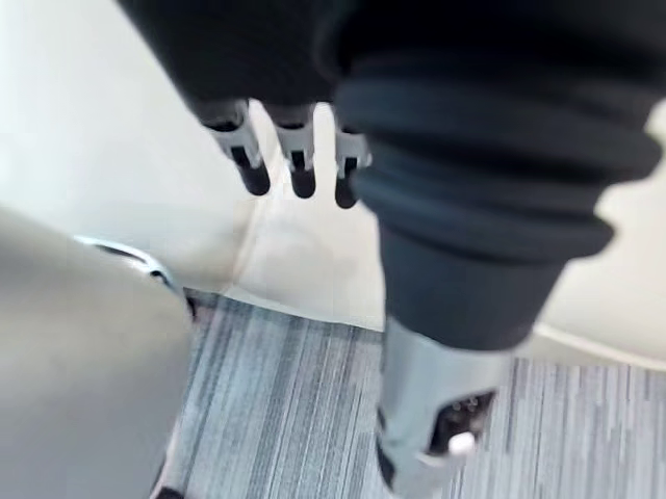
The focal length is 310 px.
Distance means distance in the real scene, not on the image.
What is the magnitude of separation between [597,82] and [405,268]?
38 millimetres

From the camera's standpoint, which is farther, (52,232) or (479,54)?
(52,232)

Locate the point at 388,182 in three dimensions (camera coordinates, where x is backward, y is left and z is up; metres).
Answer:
(-0.054, -0.008, 0.013)

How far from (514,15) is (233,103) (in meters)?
0.07

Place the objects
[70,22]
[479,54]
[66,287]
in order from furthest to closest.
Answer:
[70,22]
[66,287]
[479,54]

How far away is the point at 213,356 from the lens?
1.848 ft

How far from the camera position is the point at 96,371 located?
0.14 metres

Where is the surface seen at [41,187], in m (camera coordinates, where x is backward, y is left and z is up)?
(-0.198, 0.189, 0.045)

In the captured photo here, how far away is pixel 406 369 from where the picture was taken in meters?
0.07

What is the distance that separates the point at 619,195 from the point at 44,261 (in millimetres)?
381

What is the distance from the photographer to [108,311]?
150mm

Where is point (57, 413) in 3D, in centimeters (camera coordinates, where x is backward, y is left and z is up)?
(-12.1, 10.9, -6.0)

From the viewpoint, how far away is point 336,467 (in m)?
0.62

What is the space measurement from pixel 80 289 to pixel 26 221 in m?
0.04

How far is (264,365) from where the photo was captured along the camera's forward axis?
1.939 feet

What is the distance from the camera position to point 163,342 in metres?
0.17

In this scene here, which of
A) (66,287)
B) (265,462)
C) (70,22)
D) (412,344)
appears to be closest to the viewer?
(412,344)

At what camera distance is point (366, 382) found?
0.66 meters

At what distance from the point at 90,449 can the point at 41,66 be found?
0.22 meters

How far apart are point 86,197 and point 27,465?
0.514ft

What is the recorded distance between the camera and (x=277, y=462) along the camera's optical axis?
579 mm

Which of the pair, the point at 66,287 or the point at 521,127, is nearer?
the point at 521,127

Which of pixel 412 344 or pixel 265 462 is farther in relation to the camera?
pixel 265 462
